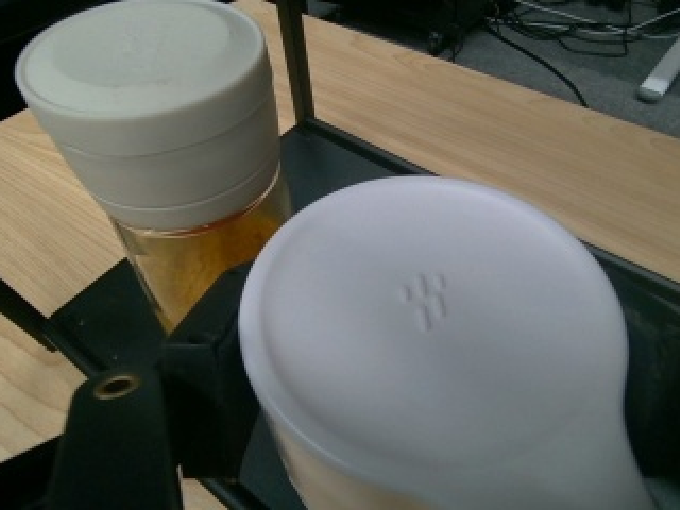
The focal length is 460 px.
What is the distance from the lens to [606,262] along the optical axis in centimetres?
23.1

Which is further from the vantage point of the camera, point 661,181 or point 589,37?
point 589,37

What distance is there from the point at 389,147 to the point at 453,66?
0.12 metres

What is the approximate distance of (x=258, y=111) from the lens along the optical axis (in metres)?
0.11

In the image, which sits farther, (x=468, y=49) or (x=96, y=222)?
(x=468, y=49)

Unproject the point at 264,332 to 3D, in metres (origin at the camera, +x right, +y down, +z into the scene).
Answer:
(-0.010, 0.010, 0.061)

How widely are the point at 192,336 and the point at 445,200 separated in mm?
43

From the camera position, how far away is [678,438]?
0.06m

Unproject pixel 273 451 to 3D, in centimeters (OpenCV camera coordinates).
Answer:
(-2.7, 7.9, 18.6)

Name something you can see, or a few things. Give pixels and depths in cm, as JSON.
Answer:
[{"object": "white-lidded jar", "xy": [440, 351], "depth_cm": 5.5}]

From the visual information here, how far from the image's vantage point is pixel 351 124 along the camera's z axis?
33.9cm

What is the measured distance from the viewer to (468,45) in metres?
1.60

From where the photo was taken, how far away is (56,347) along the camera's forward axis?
22.1 cm

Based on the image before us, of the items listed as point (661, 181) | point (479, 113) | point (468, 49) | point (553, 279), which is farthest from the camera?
point (468, 49)

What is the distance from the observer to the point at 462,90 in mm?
359

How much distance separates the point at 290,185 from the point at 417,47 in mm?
1475

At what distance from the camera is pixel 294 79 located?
0.29 metres

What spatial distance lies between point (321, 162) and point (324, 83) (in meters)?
0.11
